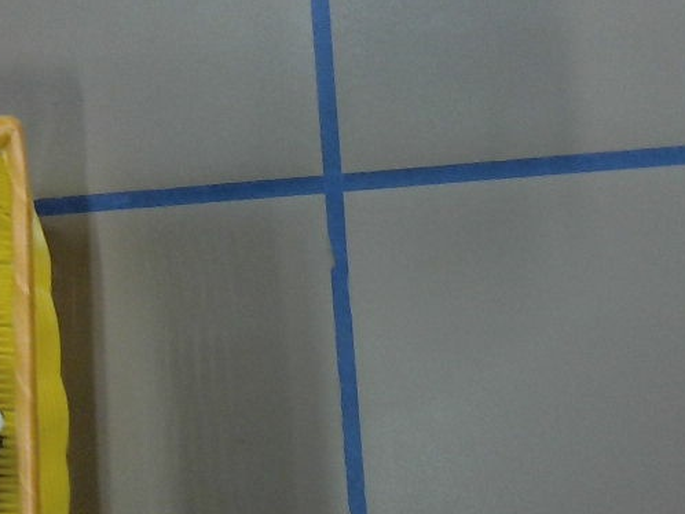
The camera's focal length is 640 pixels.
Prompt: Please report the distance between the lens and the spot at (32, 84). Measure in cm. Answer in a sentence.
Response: That's 36.4 centimeters.

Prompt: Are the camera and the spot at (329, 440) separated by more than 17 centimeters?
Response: Yes.

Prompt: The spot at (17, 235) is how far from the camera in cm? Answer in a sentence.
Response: The camera is 29.5 centimeters from the spot at (17, 235).

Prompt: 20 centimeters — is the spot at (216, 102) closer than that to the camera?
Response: No.

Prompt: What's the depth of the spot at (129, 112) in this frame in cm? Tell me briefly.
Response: Estimated at 35.9 centimeters.

